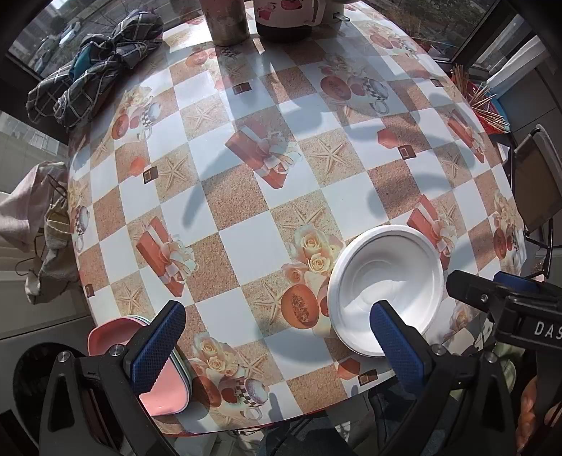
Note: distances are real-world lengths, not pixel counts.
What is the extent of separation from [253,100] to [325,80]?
0.109 meters

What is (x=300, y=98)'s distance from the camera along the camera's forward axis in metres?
0.261

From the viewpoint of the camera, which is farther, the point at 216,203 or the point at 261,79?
the point at 261,79

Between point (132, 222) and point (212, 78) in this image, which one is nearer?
point (132, 222)

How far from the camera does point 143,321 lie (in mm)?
200

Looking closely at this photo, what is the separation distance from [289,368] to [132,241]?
0.832 ft

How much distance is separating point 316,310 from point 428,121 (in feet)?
1.050

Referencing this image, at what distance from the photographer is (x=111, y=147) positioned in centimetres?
26.1

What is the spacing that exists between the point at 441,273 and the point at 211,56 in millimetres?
451

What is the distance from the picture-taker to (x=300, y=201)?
244 millimetres

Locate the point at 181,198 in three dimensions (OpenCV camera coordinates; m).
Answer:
(-0.120, -0.037, 0.247)

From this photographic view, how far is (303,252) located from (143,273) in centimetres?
20.0

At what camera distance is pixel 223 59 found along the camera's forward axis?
10.86 inches

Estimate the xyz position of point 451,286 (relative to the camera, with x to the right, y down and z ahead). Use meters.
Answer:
(0.112, 0.037, 0.110)

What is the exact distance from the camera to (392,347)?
0.254 ft

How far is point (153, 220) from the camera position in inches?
9.68

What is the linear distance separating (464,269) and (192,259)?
1.187 ft

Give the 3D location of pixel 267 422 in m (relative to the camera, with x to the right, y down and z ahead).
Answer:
(-0.017, 0.256, 0.208)

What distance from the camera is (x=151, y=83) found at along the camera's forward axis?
0.275 metres

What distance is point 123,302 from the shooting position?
23.3 cm

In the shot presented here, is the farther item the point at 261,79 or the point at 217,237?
the point at 261,79
